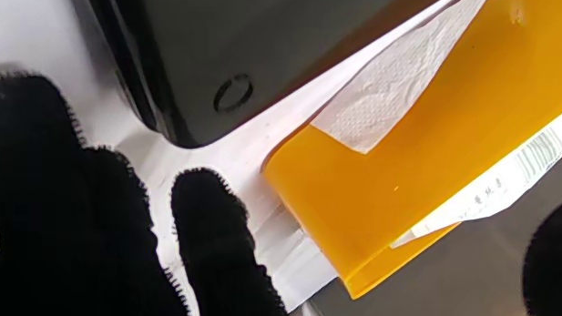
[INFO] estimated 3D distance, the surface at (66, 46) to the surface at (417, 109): 5.6 in.
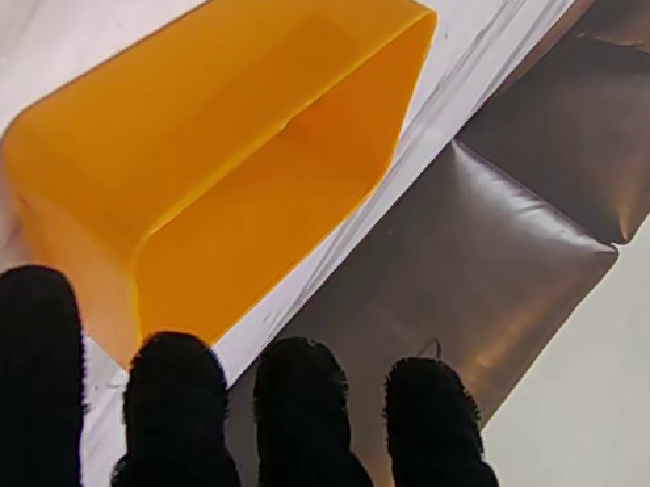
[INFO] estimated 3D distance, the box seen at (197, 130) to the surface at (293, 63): 1.8 in.
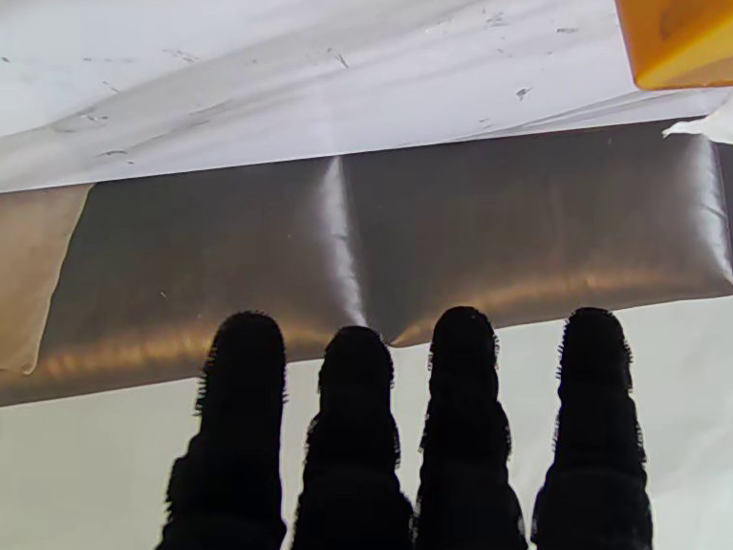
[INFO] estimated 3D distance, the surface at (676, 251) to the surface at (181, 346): 18.7 in.
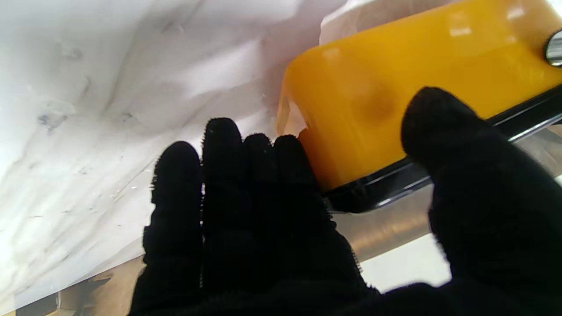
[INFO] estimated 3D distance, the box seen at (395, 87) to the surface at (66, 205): 10.1 in.
